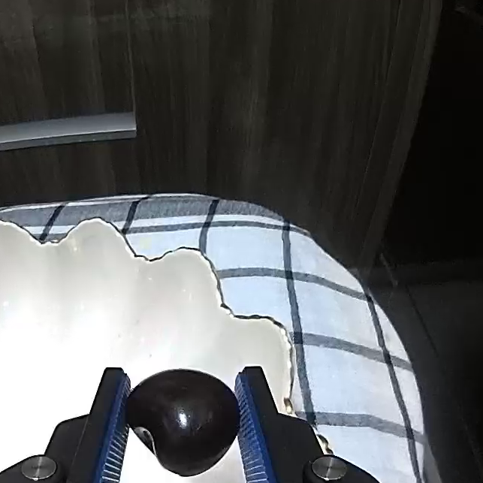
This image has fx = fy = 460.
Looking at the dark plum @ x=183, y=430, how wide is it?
Around 25 millimetres.
